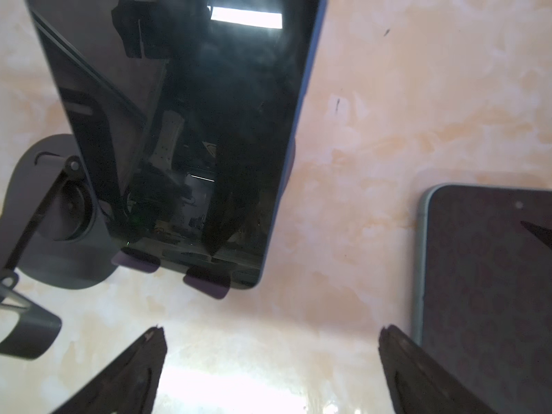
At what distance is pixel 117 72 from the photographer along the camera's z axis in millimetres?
60

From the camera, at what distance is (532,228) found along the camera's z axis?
0.113 m

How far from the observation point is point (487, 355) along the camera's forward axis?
0.112 meters

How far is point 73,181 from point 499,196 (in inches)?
8.69

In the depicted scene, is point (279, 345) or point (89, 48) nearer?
point (89, 48)

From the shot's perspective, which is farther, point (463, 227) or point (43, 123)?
point (43, 123)

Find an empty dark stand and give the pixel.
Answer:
(48, 215)

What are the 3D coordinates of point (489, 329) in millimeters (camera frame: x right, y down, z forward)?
(101, 54, 112)

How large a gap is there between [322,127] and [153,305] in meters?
0.133

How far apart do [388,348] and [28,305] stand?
0.144 metres

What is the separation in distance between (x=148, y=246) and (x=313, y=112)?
0.348 ft

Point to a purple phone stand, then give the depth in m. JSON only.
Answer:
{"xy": [207, 284], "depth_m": 0.106}

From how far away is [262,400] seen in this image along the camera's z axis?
12.2cm

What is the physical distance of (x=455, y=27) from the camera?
5.19 inches

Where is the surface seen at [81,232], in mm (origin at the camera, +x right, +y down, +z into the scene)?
(-111, 14, 129)

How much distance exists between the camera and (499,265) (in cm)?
11.3

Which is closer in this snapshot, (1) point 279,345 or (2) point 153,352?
(2) point 153,352

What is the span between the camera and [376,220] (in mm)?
126

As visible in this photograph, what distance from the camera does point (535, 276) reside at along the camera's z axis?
0.112 meters
